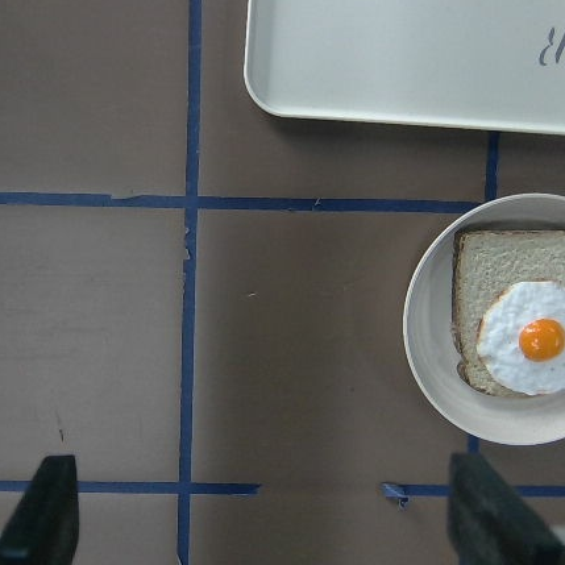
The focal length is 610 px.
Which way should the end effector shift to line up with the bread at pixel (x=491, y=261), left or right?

Right.

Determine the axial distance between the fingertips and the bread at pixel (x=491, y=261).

31.8 centimetres.

